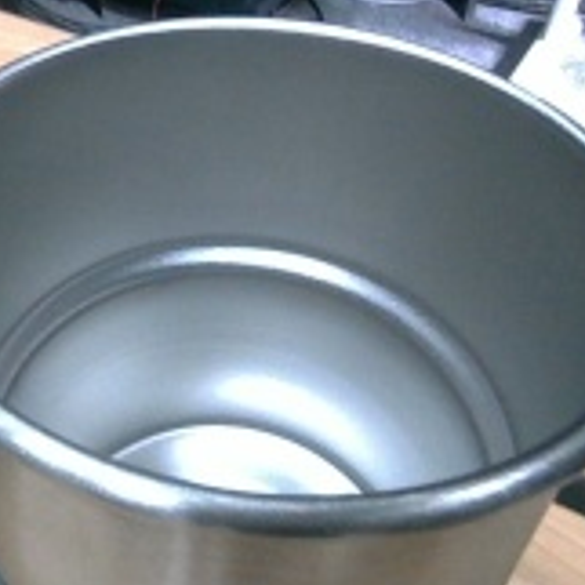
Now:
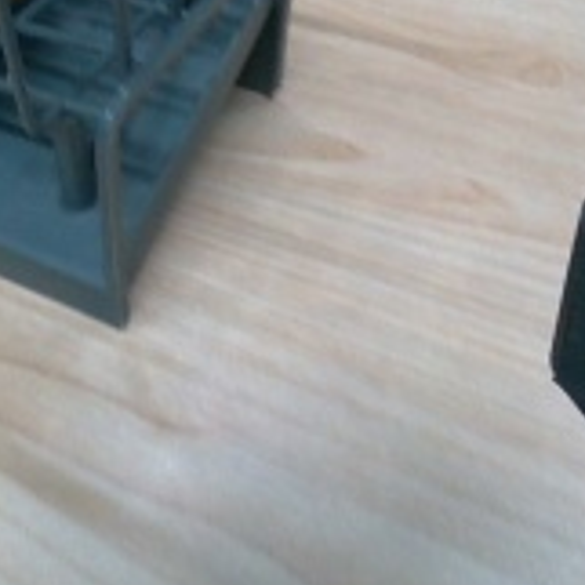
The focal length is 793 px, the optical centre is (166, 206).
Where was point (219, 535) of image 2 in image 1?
out of view
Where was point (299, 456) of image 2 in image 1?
out of view
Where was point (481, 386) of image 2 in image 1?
out of view
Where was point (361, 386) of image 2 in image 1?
out of view
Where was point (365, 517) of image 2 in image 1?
out of view
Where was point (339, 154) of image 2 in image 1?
out of view
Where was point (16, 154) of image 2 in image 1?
out of view
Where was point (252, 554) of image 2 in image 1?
out of view
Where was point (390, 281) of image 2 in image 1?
out of view
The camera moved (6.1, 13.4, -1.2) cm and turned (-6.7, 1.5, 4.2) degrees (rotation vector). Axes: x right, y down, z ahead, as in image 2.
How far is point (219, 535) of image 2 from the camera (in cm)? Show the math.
Same point in image 1: out of view, so can't triangulate
Depth ≈ 14.7 cm
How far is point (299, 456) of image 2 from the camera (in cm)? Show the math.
Same point in image 1: out of view, so can't triangulate
Depth ≈ 15.8 cm
